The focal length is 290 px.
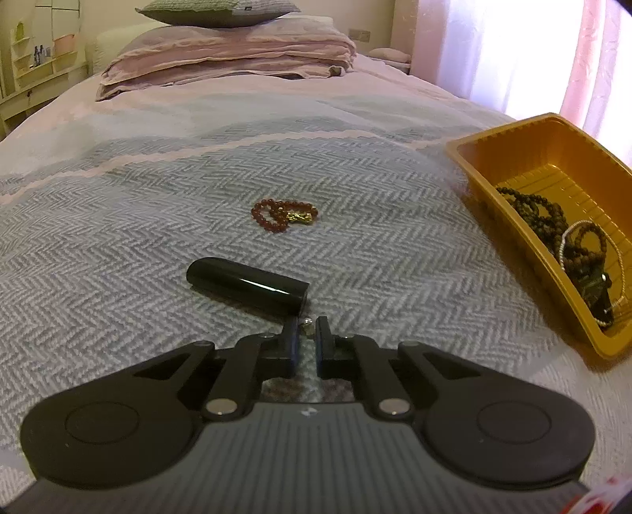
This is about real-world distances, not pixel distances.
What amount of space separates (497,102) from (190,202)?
5.042 ft

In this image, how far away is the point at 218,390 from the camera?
0.066 meters

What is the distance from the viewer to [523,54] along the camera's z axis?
844 millimetres

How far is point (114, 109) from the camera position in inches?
17.92

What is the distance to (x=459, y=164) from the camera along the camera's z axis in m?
0.258

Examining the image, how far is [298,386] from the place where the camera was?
0.133 metres

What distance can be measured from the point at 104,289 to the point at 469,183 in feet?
1.096

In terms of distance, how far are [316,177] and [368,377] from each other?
217 millimetres

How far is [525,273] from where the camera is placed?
20.1cm

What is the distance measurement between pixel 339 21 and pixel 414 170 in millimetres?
1981

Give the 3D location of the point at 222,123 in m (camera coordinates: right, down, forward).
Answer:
(-0.119, -0.174, 0.364)

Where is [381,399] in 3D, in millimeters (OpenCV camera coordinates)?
(17, 35, 62)

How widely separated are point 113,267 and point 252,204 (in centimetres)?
12.3

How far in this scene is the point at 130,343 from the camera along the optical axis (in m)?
0.135

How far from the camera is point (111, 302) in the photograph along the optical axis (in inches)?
5.88

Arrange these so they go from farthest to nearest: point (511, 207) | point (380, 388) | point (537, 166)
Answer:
point (537, 166), point (511, 207), point (380, 388)

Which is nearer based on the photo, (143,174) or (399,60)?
(143,174)

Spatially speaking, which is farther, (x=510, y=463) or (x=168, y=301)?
(x=168, y=301)

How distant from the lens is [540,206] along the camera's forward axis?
0.257 metres

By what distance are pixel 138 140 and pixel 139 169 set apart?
77mm

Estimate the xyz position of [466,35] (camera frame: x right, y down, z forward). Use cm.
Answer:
(86.0, -118.4, 111.6)

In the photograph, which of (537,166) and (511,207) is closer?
(511,207)

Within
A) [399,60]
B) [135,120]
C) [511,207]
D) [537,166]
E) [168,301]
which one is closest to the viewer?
[168,301]
